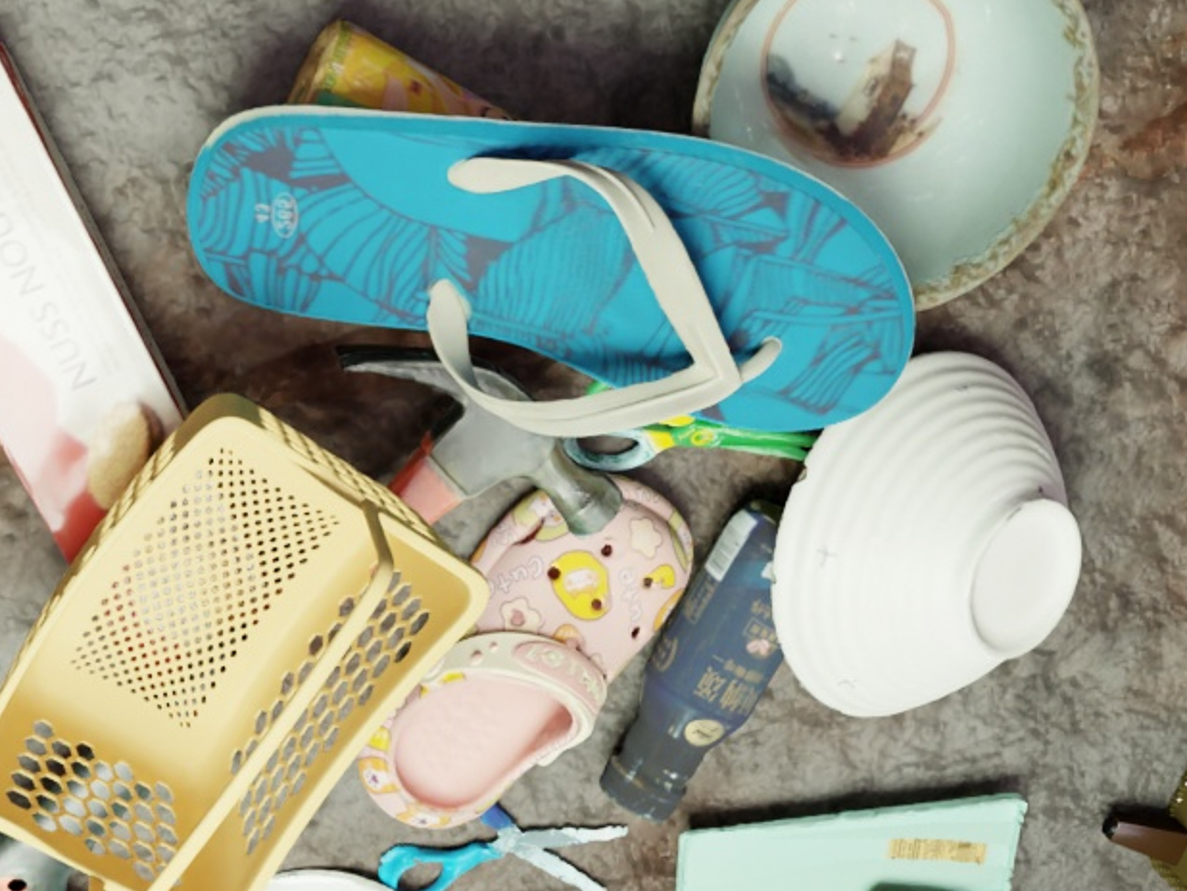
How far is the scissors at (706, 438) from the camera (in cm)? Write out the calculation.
Opposite edges: (565, 449), (813, 433)
Actual span across the view ≈ 11.4 cm
Span in pixels = √((813 − 565)² + (449 − 433)²) = 249 px
Focal length ≈ 1760 px
Distance = focal length × actual span ÷ span in pixels = 1760 × 11.4 ÷ 249 = 80.6 cm
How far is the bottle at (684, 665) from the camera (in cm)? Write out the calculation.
Opposite edges: (775, 509), (609, 797)
Actual span across the view ≈ 15.9 cm
Span in pixels = √((775 − 609)² + (797 − 509)²) = 332 px
Distance = focal length × actual span ÷ span in pixels = 1760 × 15.9 ÷ 332 = 84.3 cm
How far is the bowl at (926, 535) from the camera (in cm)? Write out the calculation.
Opposite edges: (926, 353), (926, 704)
Actual span across the view ≈ 16.0 cm
Span in pixels = 704 − 353 = 351 px
Distance = focal length × actual span ÷ span in pixels = 1760 × 16.0 ÷ 351 = 80.2 cm
